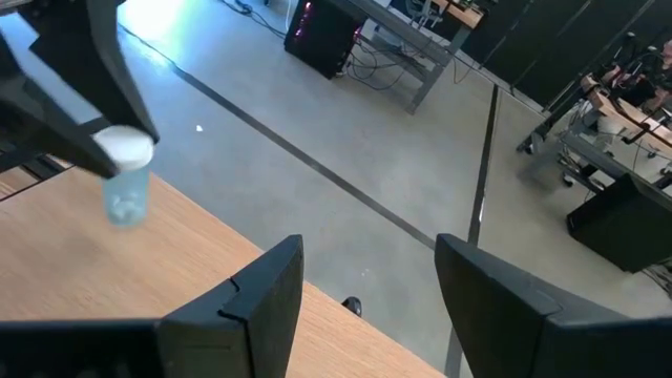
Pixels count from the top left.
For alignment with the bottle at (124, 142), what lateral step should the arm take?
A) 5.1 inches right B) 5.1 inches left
B
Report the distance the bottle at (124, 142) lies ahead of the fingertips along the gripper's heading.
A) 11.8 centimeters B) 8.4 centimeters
B
